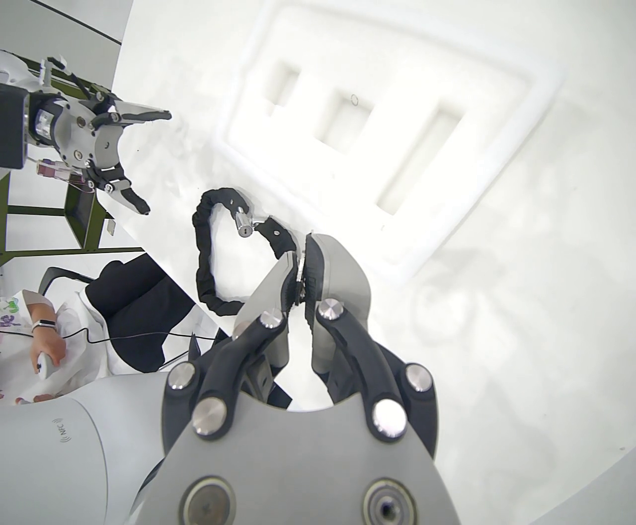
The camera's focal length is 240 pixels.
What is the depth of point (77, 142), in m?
0.27
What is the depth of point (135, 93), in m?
0.49
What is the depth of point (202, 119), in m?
0.38
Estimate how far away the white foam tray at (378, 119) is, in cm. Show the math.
True span ~ 21.1 cm
Edges: (296, 209), (433, 19)
Span in the image = sqrt((433 - 296)**2 + (209 - 19)**2) = 234 px
Distance = focal length * true span / span in the image = 240 * 21.1 / 234 = 21.6 cm
